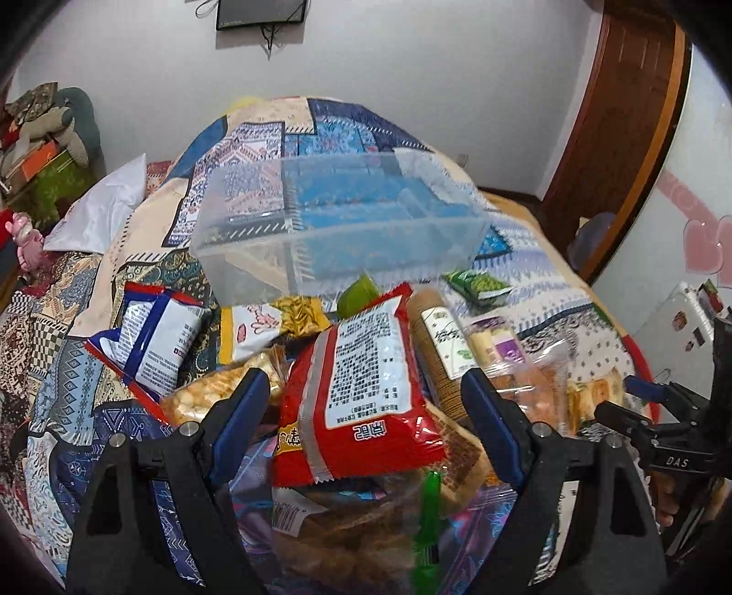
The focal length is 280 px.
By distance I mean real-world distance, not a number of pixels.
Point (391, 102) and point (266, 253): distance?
1441 millimetres
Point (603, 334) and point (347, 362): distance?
302 millimetres
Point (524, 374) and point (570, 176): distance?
2148 millimetres
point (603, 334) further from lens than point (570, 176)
no
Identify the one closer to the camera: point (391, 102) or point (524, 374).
point (524, 374)
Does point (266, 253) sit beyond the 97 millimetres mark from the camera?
yes
